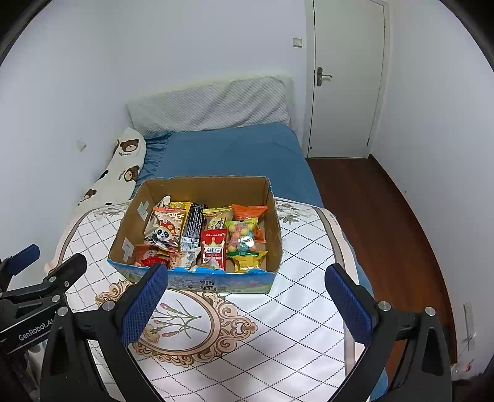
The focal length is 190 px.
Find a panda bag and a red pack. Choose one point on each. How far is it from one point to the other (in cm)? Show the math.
Panda bag: at (163, 230), depth ≈ 38.7 cm
Red pack: at (213, 247), depth ≈ 39.9 cm
Offset across the image ≈ 11.6 cm
Depth offset = 39.9 - 38.7 = 1.2 cm
Total distance = sqrt(offset across the image^2 + depth offset^2) = sqrt(11.6^2 + 1.2^2) = 11.7 cm
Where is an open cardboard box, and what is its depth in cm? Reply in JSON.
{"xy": [129, 222], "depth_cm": 38.6}
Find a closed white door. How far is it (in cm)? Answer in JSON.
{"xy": [345, 77], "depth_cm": 126.8}
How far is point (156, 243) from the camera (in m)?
0.381
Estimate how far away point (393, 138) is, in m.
1.418
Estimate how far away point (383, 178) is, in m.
1.695
